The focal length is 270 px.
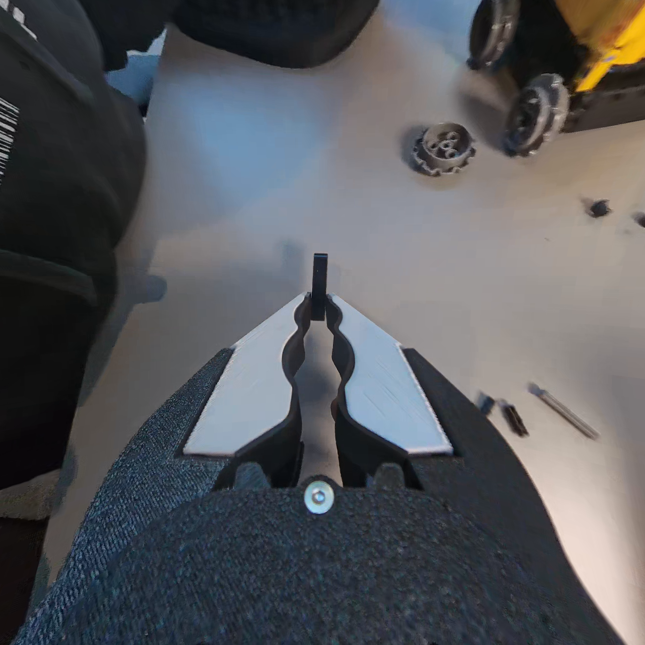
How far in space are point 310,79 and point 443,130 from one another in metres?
0.12

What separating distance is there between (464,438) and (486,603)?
0.103ft

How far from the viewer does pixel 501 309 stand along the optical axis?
161 millimetres

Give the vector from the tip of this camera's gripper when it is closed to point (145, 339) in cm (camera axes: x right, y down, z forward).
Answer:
(-12.5, 2.6, 3.8)

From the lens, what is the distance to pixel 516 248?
6.60 inches

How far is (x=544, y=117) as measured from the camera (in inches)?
5.94

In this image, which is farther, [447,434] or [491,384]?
[491,384]

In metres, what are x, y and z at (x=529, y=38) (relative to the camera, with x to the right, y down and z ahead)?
(0.134, -0.183, 0.175)

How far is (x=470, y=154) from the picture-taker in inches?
6.94

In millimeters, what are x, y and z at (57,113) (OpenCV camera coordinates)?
(-158, -125, 162)

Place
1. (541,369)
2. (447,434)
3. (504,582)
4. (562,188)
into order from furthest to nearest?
(562,188), (541,369), (447,434), (504,582)

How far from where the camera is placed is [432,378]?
0.08 m

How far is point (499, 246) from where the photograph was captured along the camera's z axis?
169mm

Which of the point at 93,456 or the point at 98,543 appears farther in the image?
the point at 93,456

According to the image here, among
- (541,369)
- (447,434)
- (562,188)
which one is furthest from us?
(562,188)

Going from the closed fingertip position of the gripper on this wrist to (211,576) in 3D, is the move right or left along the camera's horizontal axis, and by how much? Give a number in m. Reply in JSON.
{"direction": "left", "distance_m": 0.017}

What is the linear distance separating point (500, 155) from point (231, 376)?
222mm

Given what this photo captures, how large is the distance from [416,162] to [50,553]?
13.67 inches

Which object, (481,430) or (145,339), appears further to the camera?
(145,339)

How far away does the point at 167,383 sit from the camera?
181 millimetres

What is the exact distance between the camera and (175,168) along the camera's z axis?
0.22m

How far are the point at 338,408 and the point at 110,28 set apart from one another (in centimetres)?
39.1

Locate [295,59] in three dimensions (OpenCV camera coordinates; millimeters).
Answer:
(-22, -216, 223)

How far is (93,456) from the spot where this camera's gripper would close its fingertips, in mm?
183

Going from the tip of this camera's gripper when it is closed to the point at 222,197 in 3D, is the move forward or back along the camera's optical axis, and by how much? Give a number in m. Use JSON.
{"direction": "forward", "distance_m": 0.057}

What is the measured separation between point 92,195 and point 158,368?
12.4 cm

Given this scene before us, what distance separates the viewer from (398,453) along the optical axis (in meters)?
0.06
